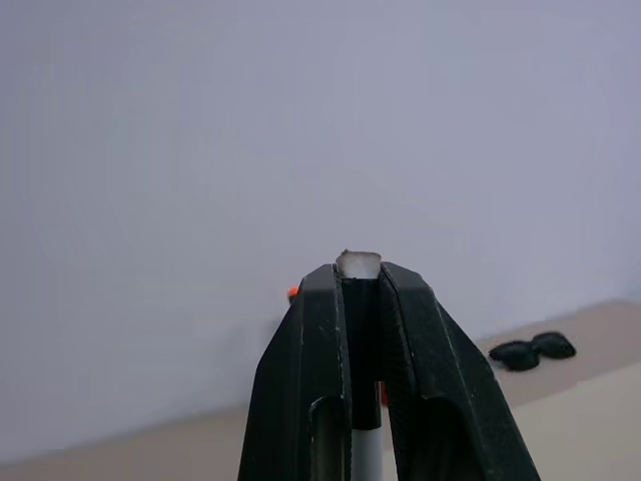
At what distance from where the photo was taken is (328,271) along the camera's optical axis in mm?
90

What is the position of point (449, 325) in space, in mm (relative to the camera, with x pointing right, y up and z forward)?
(23, -15, 71)

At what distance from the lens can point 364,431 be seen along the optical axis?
0.088 metres

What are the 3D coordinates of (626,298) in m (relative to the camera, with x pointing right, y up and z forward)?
(0.664, -0.117, 0.851)

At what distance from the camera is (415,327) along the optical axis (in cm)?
6.9

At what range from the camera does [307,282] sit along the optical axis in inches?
3.28

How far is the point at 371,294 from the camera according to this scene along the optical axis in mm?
88

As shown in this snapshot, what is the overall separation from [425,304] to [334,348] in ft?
0.068

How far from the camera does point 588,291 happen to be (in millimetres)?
816

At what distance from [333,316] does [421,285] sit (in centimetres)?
2.1

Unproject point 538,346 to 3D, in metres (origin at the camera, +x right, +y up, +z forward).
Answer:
(0.346, -0.163, 0.625)

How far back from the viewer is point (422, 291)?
0.077m

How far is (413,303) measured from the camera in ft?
0.243

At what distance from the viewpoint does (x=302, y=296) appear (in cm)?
7.6

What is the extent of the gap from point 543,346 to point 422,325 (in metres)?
0.664
